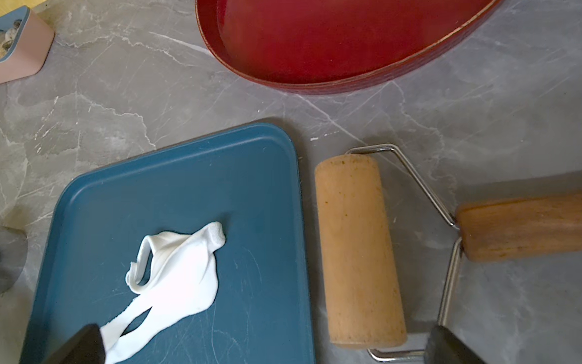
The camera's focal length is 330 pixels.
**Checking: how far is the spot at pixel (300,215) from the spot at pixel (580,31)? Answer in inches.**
Straight line: 7.8 inches.

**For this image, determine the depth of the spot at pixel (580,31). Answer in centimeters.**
I'd say 21.3 centimeters.

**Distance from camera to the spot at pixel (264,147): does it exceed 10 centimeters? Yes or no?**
yes

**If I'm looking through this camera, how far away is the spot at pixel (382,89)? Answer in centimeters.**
24.9 centimeters from the camera.

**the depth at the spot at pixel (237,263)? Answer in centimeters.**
It's 24.7 centimeters away.

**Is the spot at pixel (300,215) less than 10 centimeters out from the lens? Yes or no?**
no

